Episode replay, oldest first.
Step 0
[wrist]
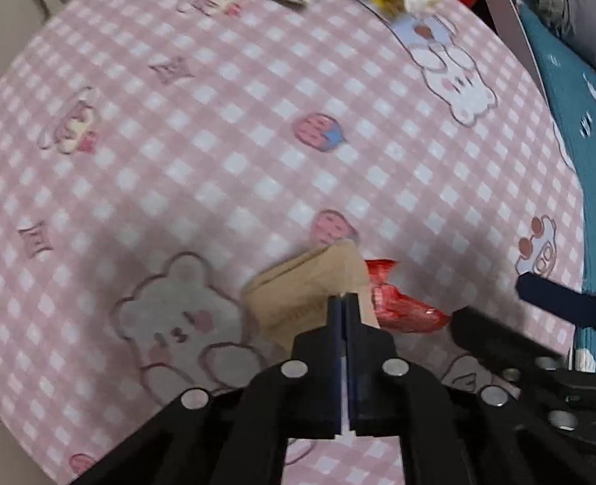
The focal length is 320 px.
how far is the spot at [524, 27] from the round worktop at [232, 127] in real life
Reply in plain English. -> Around 118.7 cm, point to point.
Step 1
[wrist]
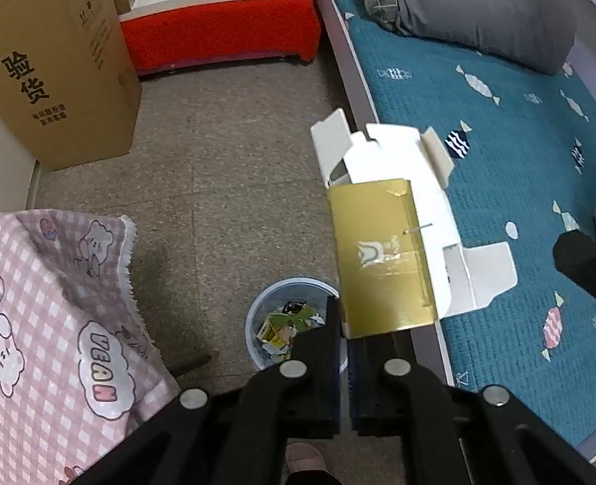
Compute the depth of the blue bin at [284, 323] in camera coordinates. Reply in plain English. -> Estimated at 84.0 cm.
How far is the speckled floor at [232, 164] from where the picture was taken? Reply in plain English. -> Approximately 109.1 cm.
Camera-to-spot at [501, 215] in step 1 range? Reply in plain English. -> Estimated at 61.6 cm.
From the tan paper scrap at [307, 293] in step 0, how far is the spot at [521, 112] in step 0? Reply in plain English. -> Roughly 26.1 cm in a straight line.
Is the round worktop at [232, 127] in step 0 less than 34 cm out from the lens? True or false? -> true
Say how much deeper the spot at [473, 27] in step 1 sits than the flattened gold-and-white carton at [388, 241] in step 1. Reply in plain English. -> It's 60.8 cm farther away.
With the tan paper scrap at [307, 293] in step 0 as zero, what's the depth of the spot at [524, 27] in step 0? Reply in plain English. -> The spot at [524, 27] in step 0 is farther by 56.9 cm.
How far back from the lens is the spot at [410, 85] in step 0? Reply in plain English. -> About 20.7 cm from the camera.
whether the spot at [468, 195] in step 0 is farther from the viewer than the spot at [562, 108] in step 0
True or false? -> false
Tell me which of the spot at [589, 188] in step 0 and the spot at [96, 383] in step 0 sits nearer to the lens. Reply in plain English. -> That would be the spot at [96, 383] in step 0.
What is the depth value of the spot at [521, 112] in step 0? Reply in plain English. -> Roughly 22.4 cm.
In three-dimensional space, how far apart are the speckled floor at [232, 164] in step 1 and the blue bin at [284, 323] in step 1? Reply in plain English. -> That's roughly 58.7 cm.
